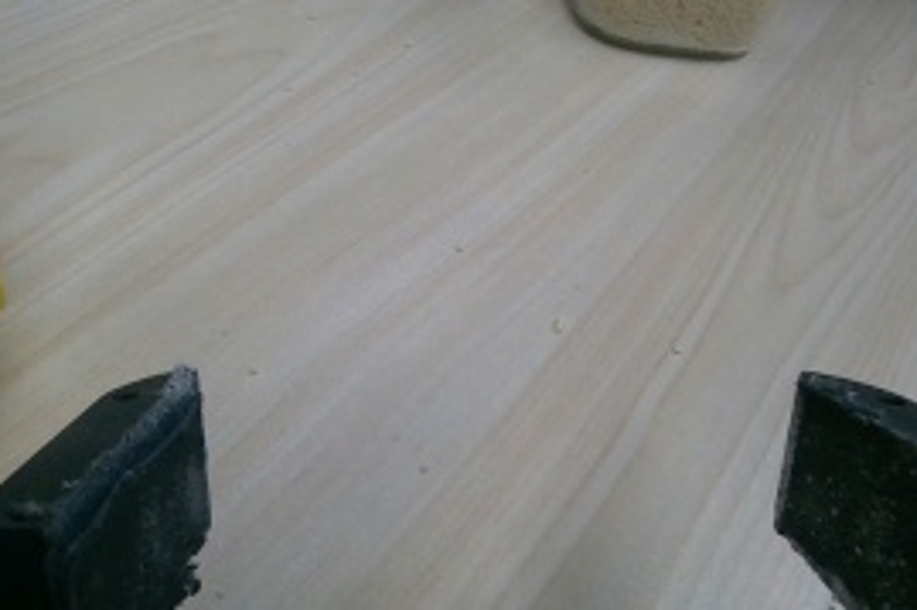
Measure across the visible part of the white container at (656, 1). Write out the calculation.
True span ≈ 6.8 cm
Opposite edges: (570, 6), (772, 6)
Apparent span = 772 - 570 = 202 px
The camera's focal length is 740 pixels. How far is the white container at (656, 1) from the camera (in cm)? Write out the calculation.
Distance = focal length · true span / apparent span = 740 · 6.8 / 202 = 24.9 cm
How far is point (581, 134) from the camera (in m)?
0.230
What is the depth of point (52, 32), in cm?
23.0
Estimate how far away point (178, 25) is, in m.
0.240
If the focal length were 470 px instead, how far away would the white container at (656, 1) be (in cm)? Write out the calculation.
Distance = focal length · true span / apparent span = 470 · 6.8 / 202 = 15.8 cm
